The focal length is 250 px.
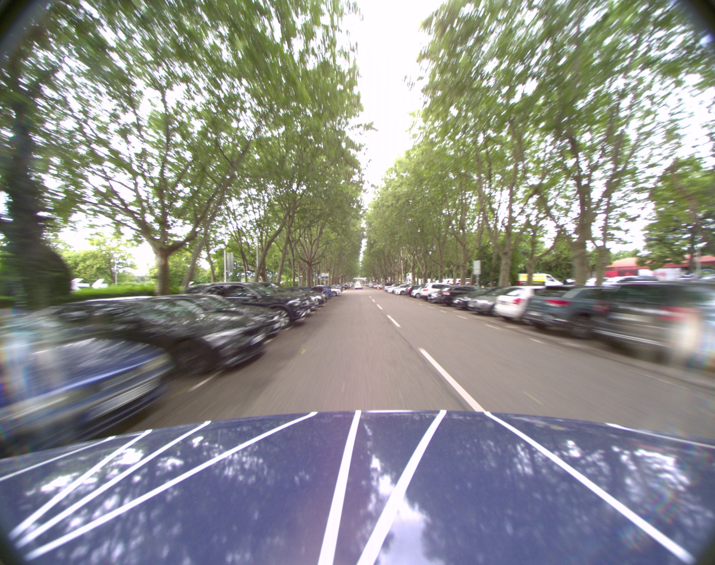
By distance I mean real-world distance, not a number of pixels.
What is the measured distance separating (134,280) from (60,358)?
81.0 m

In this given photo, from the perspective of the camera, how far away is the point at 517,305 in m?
9.44

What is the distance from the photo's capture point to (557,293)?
7872mm

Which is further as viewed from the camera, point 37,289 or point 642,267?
point 642,267

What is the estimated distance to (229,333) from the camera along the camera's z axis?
465 cm

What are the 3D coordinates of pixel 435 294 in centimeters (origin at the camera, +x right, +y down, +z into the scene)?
(601, 69, 1957)

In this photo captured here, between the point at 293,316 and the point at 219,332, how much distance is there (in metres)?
4.29

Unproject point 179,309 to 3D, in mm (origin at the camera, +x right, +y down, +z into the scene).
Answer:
(-4103, 543, 5744)

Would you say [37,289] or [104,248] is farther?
[104,248]

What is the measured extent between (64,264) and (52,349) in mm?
16484

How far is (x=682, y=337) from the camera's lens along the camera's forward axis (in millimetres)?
4493

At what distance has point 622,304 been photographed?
543 cm

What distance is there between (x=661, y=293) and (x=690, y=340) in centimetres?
94

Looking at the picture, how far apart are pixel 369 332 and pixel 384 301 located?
13536 millimetres

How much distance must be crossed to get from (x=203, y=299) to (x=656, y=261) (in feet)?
163

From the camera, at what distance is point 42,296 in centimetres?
1139

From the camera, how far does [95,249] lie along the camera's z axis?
61.0 metres

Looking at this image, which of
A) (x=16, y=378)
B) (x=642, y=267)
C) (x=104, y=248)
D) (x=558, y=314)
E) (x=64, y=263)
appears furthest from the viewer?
(x=104, y=248)

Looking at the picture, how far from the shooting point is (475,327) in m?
9.64

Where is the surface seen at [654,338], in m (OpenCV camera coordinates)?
(5.75, 1.03, 4.88)

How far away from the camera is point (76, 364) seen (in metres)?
2.90

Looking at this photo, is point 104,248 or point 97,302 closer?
point 97,302

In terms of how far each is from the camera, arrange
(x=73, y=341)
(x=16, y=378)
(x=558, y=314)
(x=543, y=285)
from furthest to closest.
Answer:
(x=543, y=285) > (x=558, y=314) > (x=73, y=341) > (x=16, y=378)
